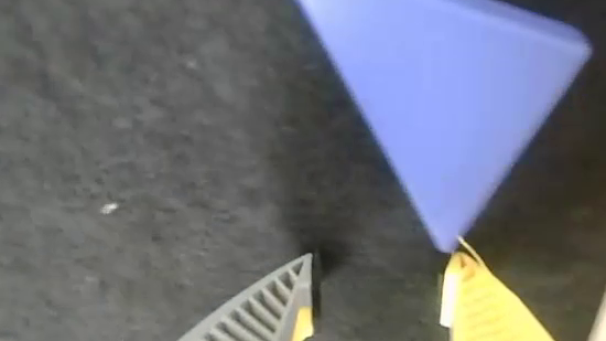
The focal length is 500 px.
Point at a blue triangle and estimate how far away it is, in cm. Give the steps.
Position in the image: (454, 73)
Edges: (354, 98), (514, 7)
Size in pixels = √((514 − 354)² + (98 − 7)²) = 184 px
Physical size ≈ 2.8 cm
Depth = focal length × physical size ÷ size in pixels = 500 × 2.8 ÷ 184 = 7.6 cm
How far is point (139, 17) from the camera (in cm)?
7.7
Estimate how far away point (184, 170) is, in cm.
9.9
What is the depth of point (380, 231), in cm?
11.0
